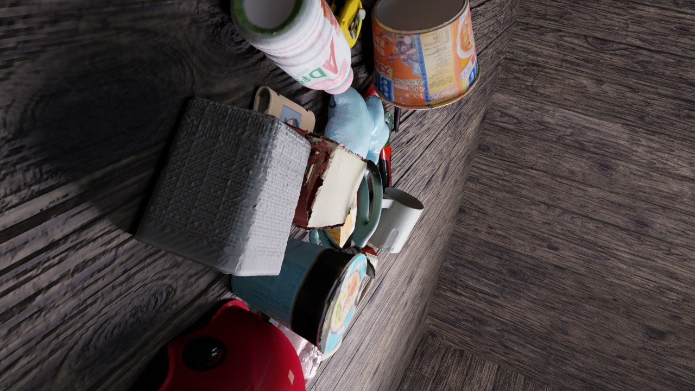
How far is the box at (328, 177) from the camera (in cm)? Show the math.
Edges: (307, 131), (307, 230)
True size parallel to the image plane ≈ 10.0 cm
Apparent size = 230 − 131 = 99 px
Focal length ≈ 500 px
Depth = focal length × true size / apparent size = 500 × 10.0 / 99 = 50.5 cm
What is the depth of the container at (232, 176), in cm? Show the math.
Edges: (262, 113), (204, 265)
True size parallel to the image plane ≈ 12.6 cm
Apparent size = √((262 − 204)² + (265 − 113)²) = 163 px
Depth = focal length × true size / apparent size = 500 × 12.6 / 163 = 38.7 cm
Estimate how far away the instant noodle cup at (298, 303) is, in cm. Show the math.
Edges: (233, 275), (337, 345)
True size parallel to the image plane ≈ 13.5 cm
Apparent size = √((337 − 233)² + (345 − 275)²) = 125 px
Depth = focal length × true size / apparent size = 500 × 13.5 / 125 = 54.0 cm
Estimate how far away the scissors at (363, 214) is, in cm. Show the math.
Edges: (370, 160), (316, 244)
True size parallel to the image plane ≈ 12.4 cm
Apparent size = √((370 − 316)² + (244 − 160)²) = 100 px
Depth = focal length × true size / apparent size = 500 × 12.4 / 100 = 62.0 cm
